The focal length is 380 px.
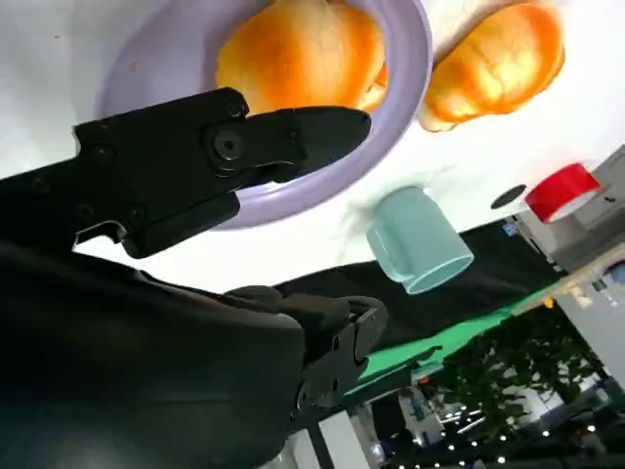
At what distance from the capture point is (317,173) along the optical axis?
303 millimetres

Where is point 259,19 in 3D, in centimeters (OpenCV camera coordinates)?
(-2.4, -9.8, 17.0)

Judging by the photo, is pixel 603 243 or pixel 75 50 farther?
pixel 603 243

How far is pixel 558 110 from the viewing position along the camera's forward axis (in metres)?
0.41

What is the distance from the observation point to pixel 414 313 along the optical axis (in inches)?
34.48

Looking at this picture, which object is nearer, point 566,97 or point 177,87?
point 177,87

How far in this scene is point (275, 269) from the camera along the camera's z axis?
1.509ft

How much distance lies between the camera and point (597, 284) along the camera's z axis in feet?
6.71

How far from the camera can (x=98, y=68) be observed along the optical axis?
0.18m

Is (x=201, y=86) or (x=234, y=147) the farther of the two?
(x=201, y=86)

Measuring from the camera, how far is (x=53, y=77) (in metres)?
0.17

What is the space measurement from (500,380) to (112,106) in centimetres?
458.5

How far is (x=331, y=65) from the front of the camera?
0.18m

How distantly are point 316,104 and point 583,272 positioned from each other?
6.127 ft

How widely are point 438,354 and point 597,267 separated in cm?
98.8

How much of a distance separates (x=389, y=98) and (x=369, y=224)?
21.3 centimetres

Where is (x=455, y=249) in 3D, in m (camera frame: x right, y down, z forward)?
(0.141, 0.012, 0.378)

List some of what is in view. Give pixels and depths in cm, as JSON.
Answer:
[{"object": "bread", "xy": [298, 54], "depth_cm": 16.8}]
